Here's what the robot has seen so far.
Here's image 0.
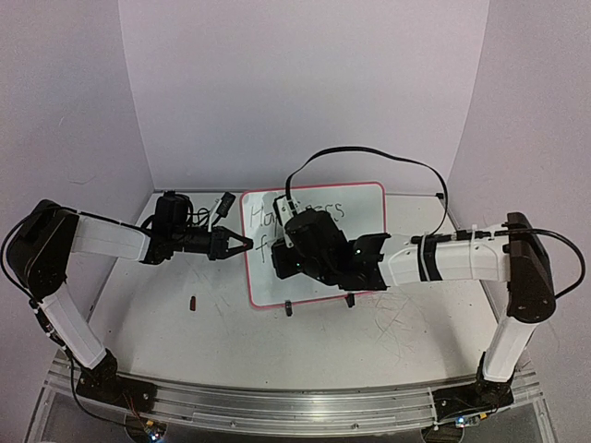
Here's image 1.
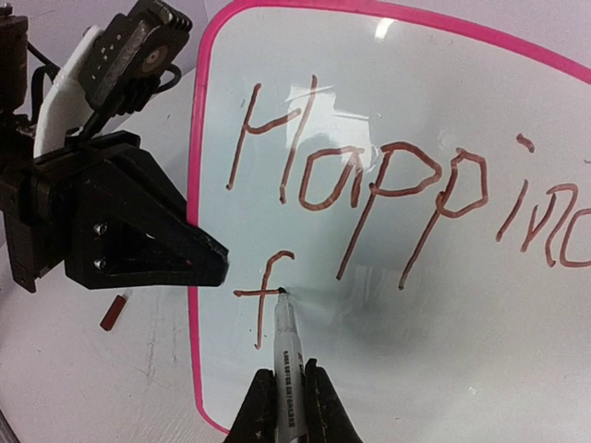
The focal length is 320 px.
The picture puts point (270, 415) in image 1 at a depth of 6.9 cm.
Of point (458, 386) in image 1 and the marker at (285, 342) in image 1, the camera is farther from point (458, 386) in image 1.
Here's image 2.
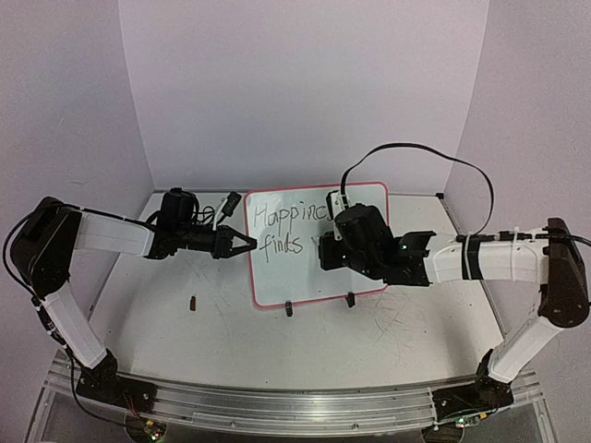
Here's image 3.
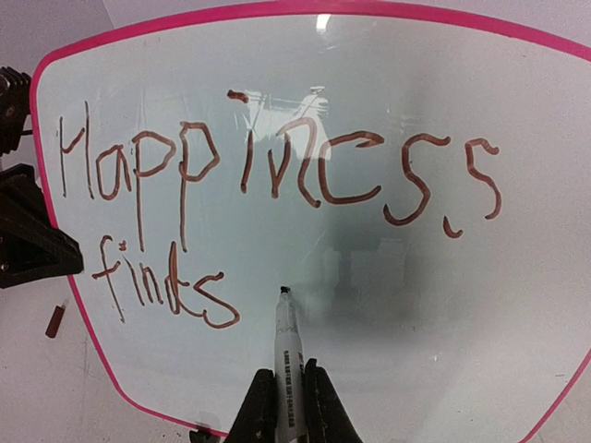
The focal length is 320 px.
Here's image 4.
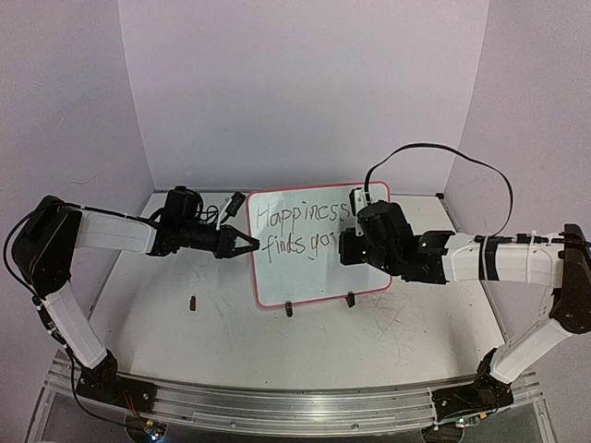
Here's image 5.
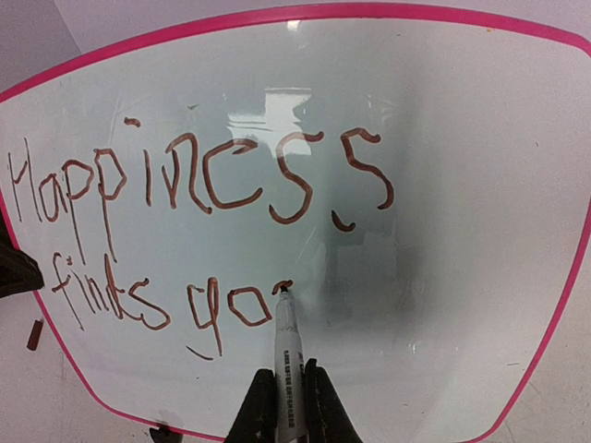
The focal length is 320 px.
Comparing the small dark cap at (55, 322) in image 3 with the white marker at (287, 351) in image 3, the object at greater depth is the small dark cap.
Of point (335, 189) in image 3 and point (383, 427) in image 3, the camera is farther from point (383, 427) in image 3.
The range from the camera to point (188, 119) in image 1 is 50.3 cm.
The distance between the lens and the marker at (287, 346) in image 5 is 10.4 cm.
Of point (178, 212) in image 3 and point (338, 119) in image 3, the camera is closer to point (338, 119) in image 3.
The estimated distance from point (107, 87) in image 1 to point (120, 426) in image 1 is 29.3 cm.
